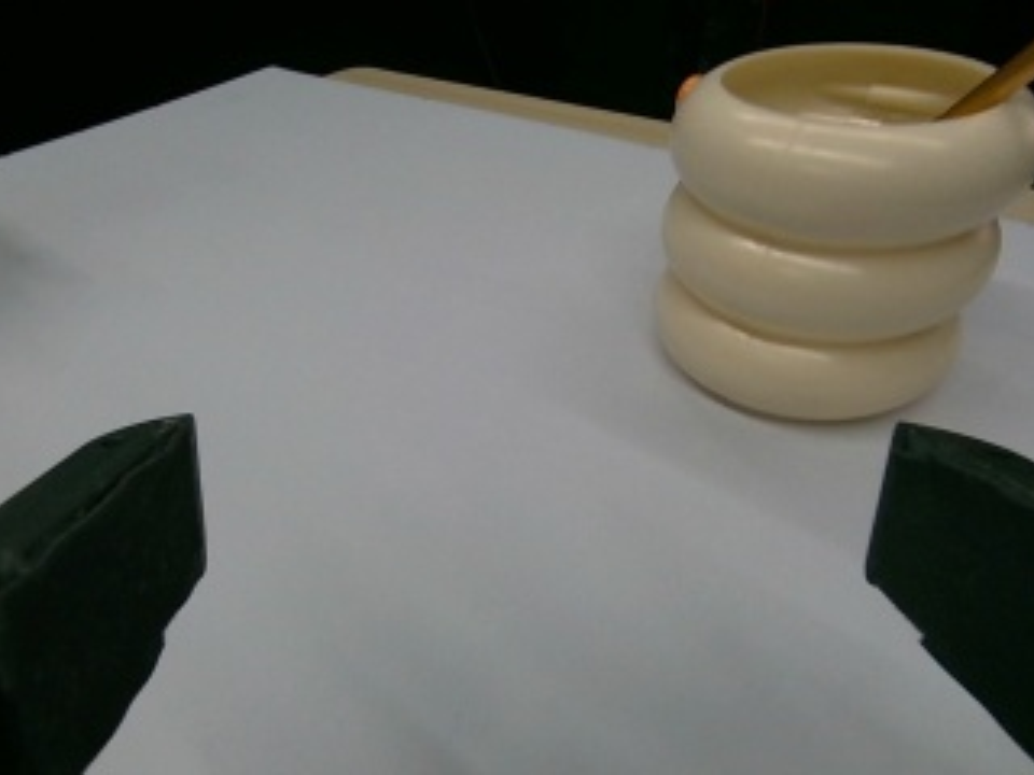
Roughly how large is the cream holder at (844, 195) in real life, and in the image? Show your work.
Real size ≈ 13.0 cm
Edges: (830, 419), (869, 46)
Size in pixels = sqrt((869 - 830)^2 + (419 - 46)^2) = 375 px
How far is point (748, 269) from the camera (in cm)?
21.0
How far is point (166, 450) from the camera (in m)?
0.080
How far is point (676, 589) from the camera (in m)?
0.192
